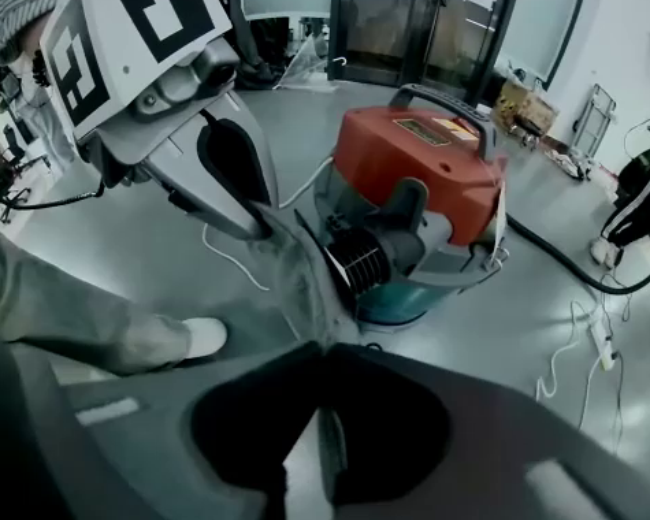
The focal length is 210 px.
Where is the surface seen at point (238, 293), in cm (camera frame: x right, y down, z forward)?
(-23.9, 9.6, 55.4)

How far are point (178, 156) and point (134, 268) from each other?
29.12 inches

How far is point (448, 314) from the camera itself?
0.552 m

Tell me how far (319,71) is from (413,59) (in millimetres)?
1001

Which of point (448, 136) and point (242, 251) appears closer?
point (448, 136)

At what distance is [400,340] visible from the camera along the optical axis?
1.680 ft

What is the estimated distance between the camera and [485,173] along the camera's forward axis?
167 millimetres

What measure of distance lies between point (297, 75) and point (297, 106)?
20.72 inches

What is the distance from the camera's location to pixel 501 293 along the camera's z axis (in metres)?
0.588

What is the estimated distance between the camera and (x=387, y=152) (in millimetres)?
172

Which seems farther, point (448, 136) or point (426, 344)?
point (426, 344)

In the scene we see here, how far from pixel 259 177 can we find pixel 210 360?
511 millimetres

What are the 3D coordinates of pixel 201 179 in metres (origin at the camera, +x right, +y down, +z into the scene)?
(-0.073, -0.046, 0.107)

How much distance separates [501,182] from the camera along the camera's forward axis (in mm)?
188

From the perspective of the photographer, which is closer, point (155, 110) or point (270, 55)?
point (155, 110)

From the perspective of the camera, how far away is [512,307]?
0.563m

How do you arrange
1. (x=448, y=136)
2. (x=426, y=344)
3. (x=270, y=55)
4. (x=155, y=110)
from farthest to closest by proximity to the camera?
(x=270, y=55), (x=426, y=344), (x=448, y=136), (x=155, y=110)

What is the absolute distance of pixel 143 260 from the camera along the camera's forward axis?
22.89 inches

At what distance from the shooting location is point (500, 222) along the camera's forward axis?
0.202 metres

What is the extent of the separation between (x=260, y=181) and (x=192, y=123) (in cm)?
6.4

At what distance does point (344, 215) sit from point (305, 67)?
1949 mm

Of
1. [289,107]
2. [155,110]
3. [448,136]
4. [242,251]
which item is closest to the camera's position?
[155,110]

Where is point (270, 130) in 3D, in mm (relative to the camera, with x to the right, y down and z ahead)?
(-318, -739, 1036)
